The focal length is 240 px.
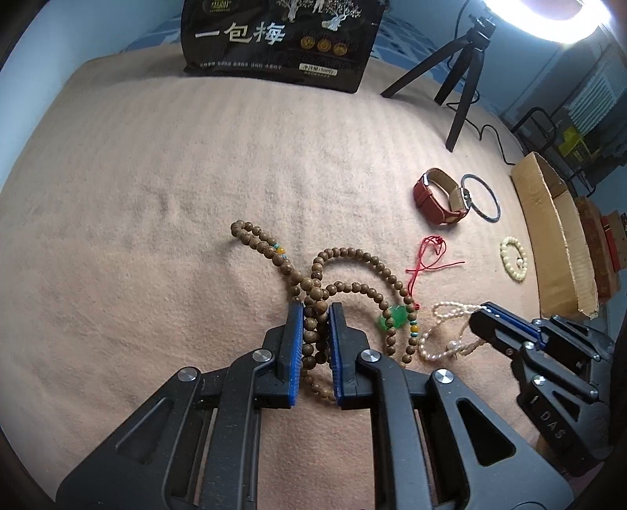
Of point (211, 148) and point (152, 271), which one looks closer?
point (152, 271)

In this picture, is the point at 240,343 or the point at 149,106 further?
the point at 149,106

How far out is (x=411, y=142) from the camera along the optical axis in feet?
0.822

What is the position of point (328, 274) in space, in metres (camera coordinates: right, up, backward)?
(0.010, -0.018, -0.166)

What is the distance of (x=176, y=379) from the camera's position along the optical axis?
2.46 inches

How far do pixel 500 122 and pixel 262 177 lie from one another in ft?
2.017

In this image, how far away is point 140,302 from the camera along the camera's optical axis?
129 millimetres

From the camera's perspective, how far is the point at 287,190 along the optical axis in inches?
7.30

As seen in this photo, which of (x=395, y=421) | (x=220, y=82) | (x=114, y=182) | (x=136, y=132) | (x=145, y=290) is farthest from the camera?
(x=220, y=82)

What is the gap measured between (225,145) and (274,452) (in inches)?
9.46

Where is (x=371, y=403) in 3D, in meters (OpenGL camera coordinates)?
(0.019, -0.051, -0.066)

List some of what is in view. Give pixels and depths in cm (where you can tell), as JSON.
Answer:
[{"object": "long wooden bead necklace", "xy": [353, 253]}, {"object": "pearls", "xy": [443, 341], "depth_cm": 16.3}, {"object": "tan blanket", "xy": [157, 196], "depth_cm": 15.9}]

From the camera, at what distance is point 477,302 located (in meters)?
0.184

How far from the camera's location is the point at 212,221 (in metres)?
0.162

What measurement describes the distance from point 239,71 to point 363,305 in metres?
0.301

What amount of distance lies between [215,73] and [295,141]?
168 millimetres

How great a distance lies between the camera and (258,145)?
0.648 ft

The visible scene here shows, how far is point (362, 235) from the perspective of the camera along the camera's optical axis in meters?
0.184
